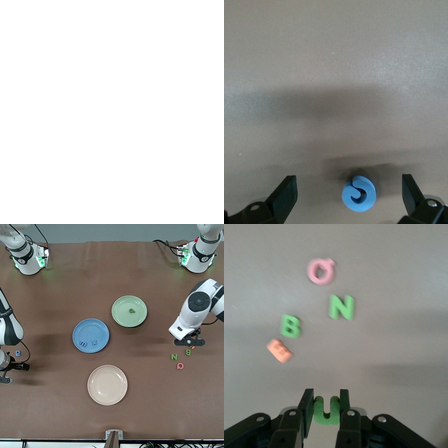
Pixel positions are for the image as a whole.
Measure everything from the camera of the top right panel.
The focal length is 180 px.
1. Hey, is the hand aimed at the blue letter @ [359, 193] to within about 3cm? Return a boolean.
True
